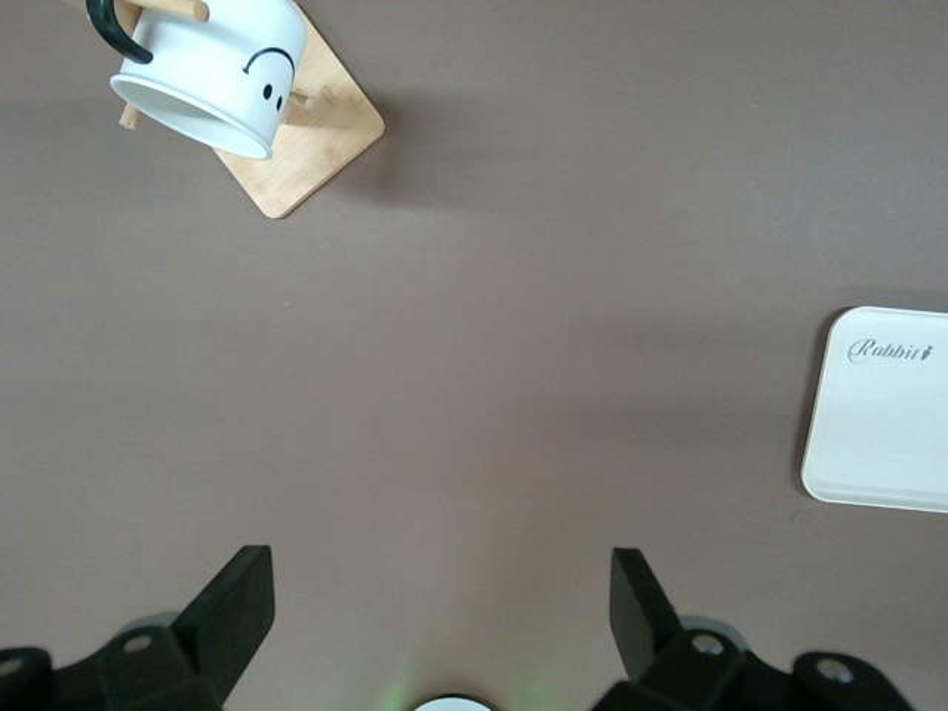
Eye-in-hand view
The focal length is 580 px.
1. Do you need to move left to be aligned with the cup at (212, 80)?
yes
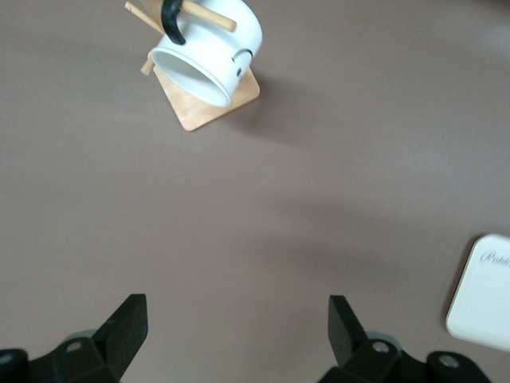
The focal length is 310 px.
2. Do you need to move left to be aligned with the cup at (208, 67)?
yes
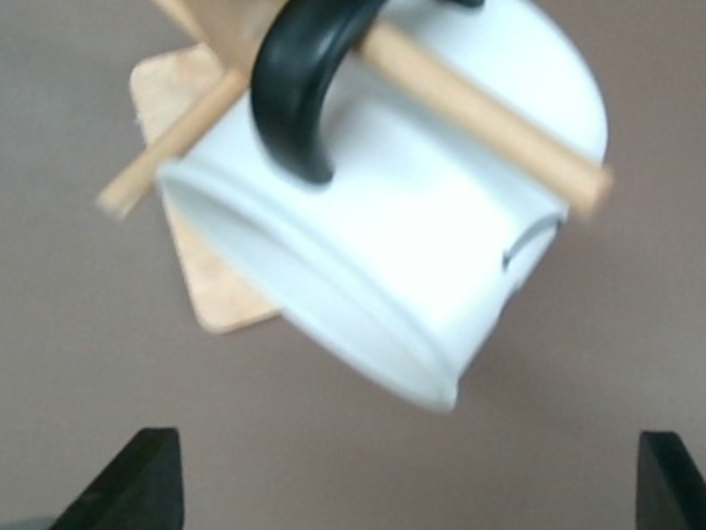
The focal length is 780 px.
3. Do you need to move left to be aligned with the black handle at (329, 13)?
yes
